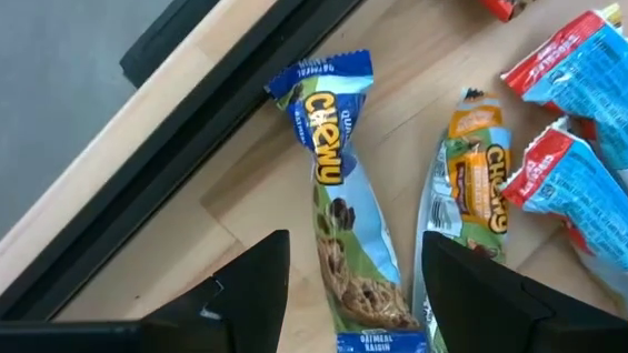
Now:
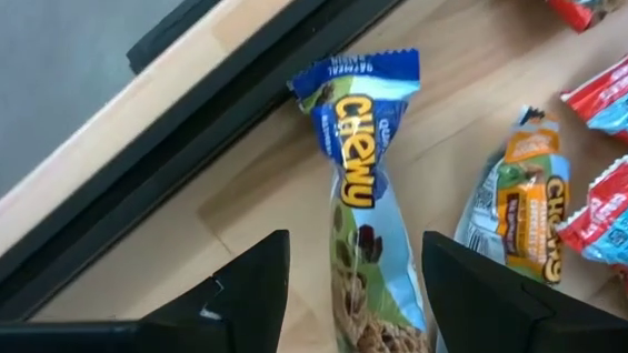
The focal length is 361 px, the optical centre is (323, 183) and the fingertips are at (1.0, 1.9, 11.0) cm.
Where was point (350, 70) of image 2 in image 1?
[315, 71]
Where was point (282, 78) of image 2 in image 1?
[260, 82]
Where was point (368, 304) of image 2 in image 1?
[348, 264]
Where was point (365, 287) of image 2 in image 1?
[344, 250]
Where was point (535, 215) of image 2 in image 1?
[478, 179]
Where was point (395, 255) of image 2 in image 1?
[367, 222]
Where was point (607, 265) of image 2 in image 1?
[545, 216]
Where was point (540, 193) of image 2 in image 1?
[482, 160]
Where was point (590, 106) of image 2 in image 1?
[523, 82]
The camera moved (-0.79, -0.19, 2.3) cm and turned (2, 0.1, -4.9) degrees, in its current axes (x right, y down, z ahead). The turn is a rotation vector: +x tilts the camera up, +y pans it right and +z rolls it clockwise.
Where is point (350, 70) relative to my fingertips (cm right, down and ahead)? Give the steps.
Match in image 1: (315, 71)
Lens distortion: small
With the camera's turn undone = (315, 71) rotated by (-2, -0.1, 4.9) degrees = (323, 84)
Shift in x = 323 − 350 = -27 px
Pixels from centre = 323 − 323 = 0 px
Depth = (focal length × move right − pixels from centre × move ahead) / shift = (361 × (-0.79) − 0 × 2.3) / (-27) = (-285.19 − 0) / (-27) = -285.19 / (-27) = 10.6 cm
Right of the camera = (x − centre x) × depth / focal length = (350 − 323) × 10.6 / 361 = 0.8 cm
Down from the camera = (y − centre y) × depth / focal length = (70 − 183) × 10.6 / 361 = -3.3 cm
Offset = (right, down, depth) − fingertips = (0.8, -3.3, 10.6) − (1.0, 1.9, 11.0) = (-0.2, -5.2, -0.4) cm
Between the fingers? no
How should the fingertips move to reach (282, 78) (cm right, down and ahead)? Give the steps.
Match in image 1: (260, 82)
Lens distortion: small
With the camera's turn undone = (260, 82) rotated by (-2, -0.1, 4.9) degrees = (268, 90)
Shift in x = 268 − 282 = -14 px
Pixels from centre = 268 − 323 = -55 px
Depth = (focal length × move right − pixels from centre × move ahead) / shift = (361 × (-0.79) − (-55) × 2.3) / (-14) = (-285.19 − (-126.5)) / (-14) = -158.69 / (-14) = 11.3 cm
Right of the camera = (x − centre x) × depth / focal length = (282 − 323) × 11.3 / 361 = -1.3 cm
Down from the camera = (y − centre y) × depth / focal length = (78 − 183) × 11.3 / 361 = -3.3 cm
Offset = (right, down, depth) − fingertips = (-1.3, -3.3, 11.3) − (1.0, 1.9, 11.0) = (-2.3, -5.2, 0.3) cm
Between the fingers? no
